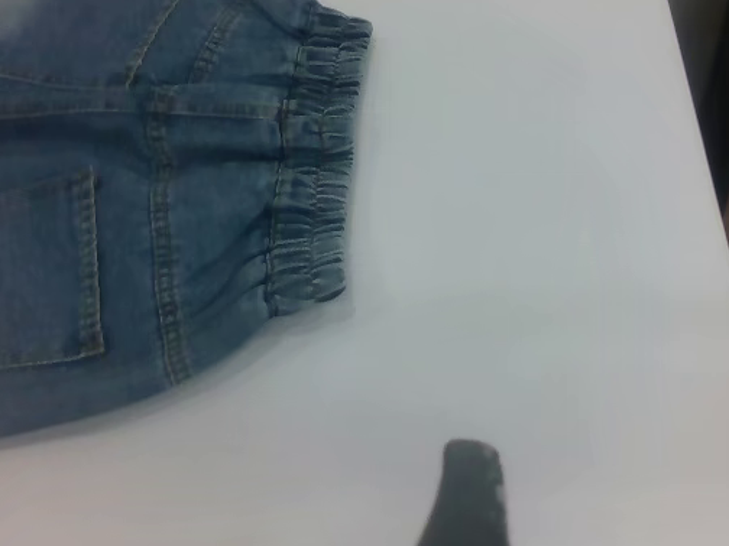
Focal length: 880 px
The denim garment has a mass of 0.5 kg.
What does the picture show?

A blue denim garment with an elastic waistband lies on a white surface, with a dark gripper tip at the bottom edge.

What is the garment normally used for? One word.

Wearing

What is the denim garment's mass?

0.5 kg

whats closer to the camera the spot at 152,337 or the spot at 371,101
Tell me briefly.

Should be the spot at 152,337.

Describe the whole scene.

A blue denim garment with a gathered elastic waistband and a stitched pocket lies on a white surface, running off the left side of the view. A blurry dark gripper tip pokes in at the bottom, and the area beyond the surface's right edge is dark.

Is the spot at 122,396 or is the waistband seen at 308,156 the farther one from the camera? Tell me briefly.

That's the waistband seen at 308,156.

